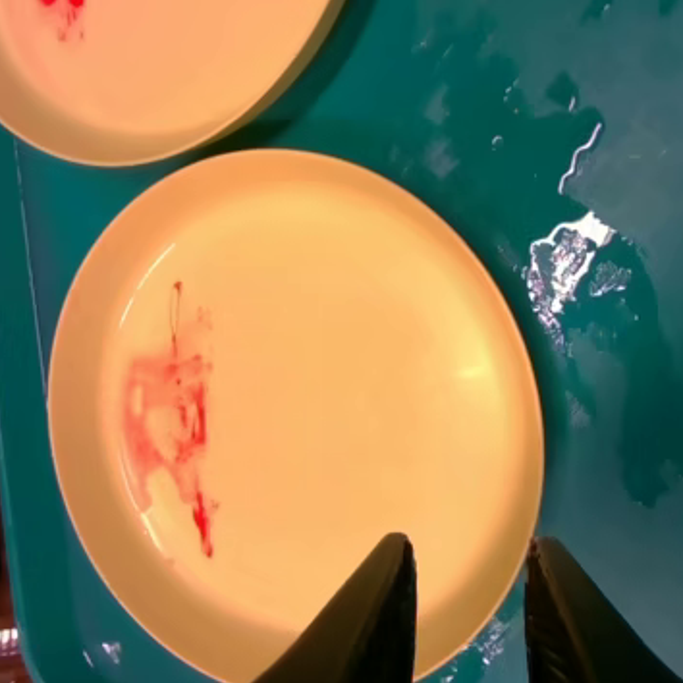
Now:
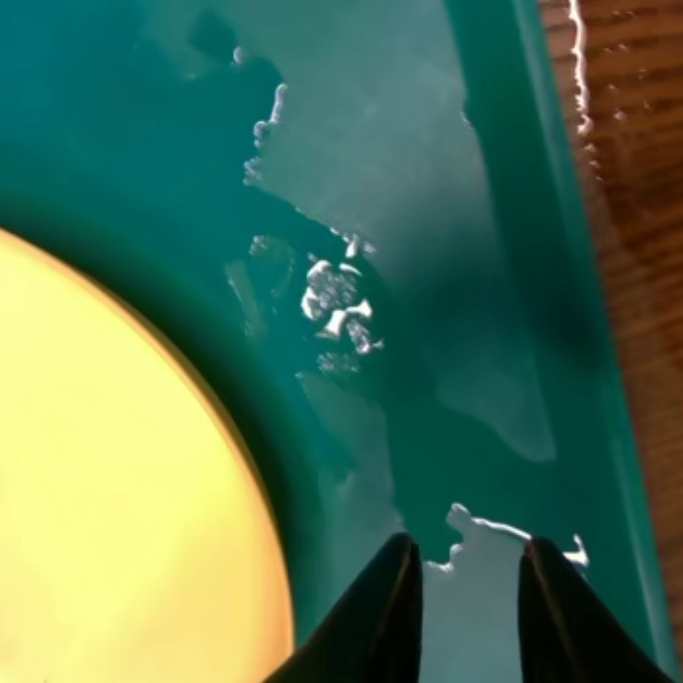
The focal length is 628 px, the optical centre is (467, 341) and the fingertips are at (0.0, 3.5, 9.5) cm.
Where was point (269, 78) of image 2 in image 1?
[594, 120]
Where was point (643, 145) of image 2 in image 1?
out of view
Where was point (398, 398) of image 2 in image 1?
[640, 365]
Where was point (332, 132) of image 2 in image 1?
[632, 162]
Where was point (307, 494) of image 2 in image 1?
[561, 422]
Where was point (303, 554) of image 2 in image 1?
[554, 464]
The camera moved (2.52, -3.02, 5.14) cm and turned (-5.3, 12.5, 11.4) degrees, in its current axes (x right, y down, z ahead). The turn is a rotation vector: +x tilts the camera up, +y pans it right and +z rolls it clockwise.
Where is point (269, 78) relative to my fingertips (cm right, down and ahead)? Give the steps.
Match in image 1: (594, 120)
Lens distortion: small
Without the rotation = (594, 120) rotated by (5.3, -12.5, -11.4) degrees = (405, 48)
Parallax in x = 405 - 269 = 136 px
Pixels from centre = 405 - 467 = -62 px
Depth = (focal length * move right - pixels from centre * move ahead) / parallax = (628 * 2.52 - (-62) * 5.14) / 136 = (1582.56 - (-318.68)) / 136 = 1901.24 / 136 = 14.0 cm
Right of the camera = (x - centre x) * depth / focal length = (269 - 467) * 14.0 / 628 = -4.4 cm
Down from the camera = (y - centre y) * depth / focal length = (78 - 341) * 14.0 / 628 = -5.9 cm
Offset = (right, down, depth) - fingertips = (-4.4, -5.9, 14.0) - (0.0, 3.5, 9.5) = (-4.4, -9.4, 4.5) cm
Between the fingers? no
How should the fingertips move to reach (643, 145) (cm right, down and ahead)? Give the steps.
Match in image 1: out of view, so can't triangulate
Depth ~ 13.8 cm
Right of the camera = (x - centre x) * depth / focal length = (643 - 467) * 13.8 / 628 = 3.9 cm
Down from the camera = (y - centre y) * depth / focal length = (145 - 341) * 13.8 / 628 = -4.3 cm
Offset = (right, down, depth) - fingertips = (3.9, -4.3, 13.8) - (0.0, 3.5, 9.5) = (3.9, -7.8, 4.3) cm
Between the fingers? no
